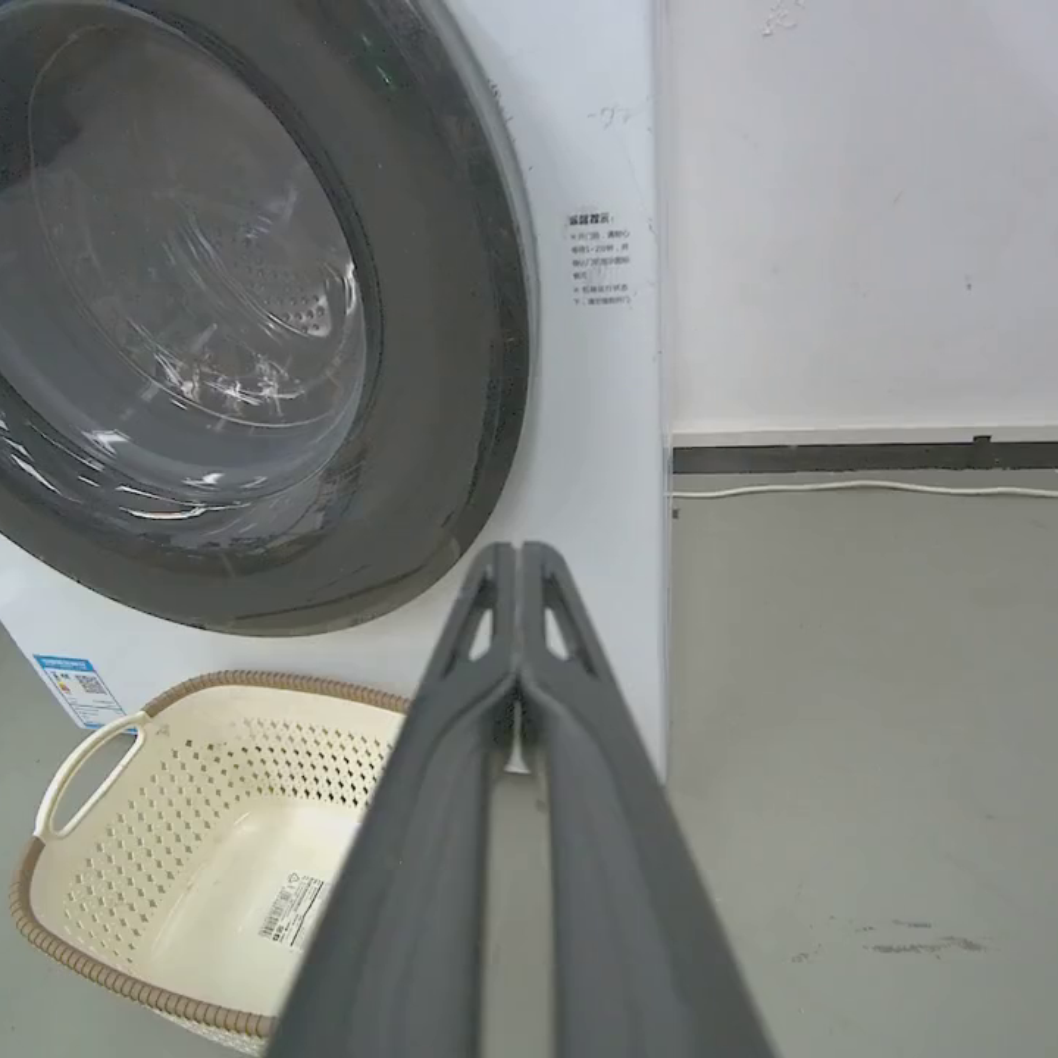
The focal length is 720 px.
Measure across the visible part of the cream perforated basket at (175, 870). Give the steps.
Real span ≈ 24.9 cm
Endpoints: (123, 995), (259, 673)
Span in pixels = √((259 − 123)² + (995 − 673)²) = 350 px
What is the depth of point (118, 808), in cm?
57.2
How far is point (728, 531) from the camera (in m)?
0.926
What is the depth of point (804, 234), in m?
0.822
